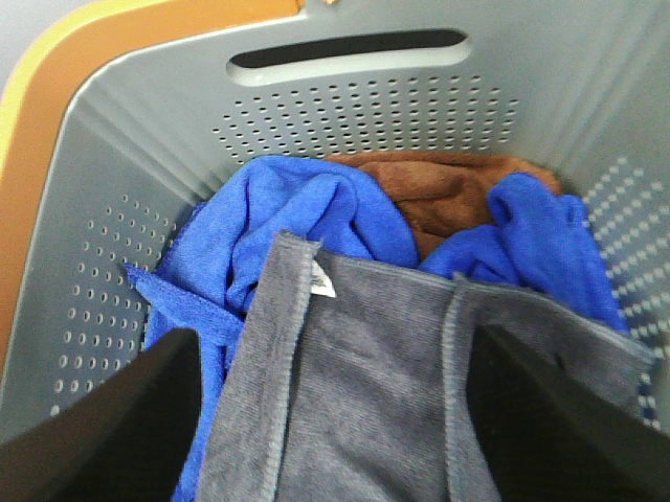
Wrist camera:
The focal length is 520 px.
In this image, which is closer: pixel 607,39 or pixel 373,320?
Between pixel 373,320 and pixel 607,39, the nearer to the camera turns out to be pixel 607,39.

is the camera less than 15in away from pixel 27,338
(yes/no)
Yes

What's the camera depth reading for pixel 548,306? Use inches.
Seen from the camera, pixel 548,306 lies at a depth of 9.1in.

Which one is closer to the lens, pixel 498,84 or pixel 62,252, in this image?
Between pixel 498,84 and pixel 62,252, the one that comes first in depth is pixel 62,252.

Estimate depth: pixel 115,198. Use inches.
The image puts pixel 115,198 at a depth of 10.3in.

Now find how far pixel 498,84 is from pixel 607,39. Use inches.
Measured in 3D, the distance from pixel 607,39 to pixel 498,84 is 2.3in.

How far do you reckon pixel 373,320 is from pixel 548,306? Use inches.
The actual distance between pixel 373,320 and pixel 548,306 is close to 3.3in.

